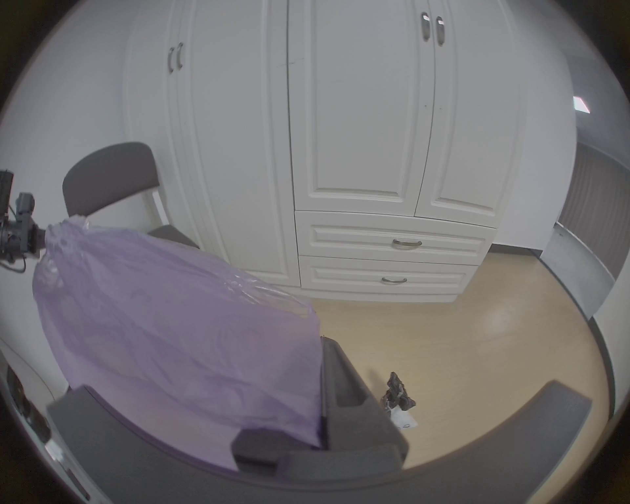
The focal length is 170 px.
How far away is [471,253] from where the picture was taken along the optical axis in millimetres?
545

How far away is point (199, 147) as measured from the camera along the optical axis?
1.481 feet

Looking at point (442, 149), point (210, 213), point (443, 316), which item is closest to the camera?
point (442, 149)

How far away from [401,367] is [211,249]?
927mm

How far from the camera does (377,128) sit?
0.381 m

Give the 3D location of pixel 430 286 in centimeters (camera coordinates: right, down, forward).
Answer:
(52.4, 15.4, 67.1)

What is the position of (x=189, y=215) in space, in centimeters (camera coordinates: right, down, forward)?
(-53.7, -15.7, 61.7)

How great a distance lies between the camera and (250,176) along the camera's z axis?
1.645 ft

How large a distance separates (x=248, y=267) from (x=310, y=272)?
28.9 centimetres

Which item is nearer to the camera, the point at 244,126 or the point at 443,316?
the point at 244,126

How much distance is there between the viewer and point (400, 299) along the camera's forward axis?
0.744 metres

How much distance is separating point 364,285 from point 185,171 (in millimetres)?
855

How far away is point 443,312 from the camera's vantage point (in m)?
0.690

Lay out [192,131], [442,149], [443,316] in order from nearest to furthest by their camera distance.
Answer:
[442,149]
[192,131]
[443,316]

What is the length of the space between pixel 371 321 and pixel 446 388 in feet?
1.337

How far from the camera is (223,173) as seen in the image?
503 millimetres

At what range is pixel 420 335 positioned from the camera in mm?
611

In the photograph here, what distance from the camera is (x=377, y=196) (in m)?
0.494

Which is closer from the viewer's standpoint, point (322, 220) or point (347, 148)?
point (347, 148)

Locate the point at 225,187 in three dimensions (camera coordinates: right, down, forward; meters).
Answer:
(-0.312, -0.228, 0.532)

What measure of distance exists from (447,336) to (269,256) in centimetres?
85.4

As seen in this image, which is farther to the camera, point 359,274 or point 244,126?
point 359,274

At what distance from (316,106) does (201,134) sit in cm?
38.3
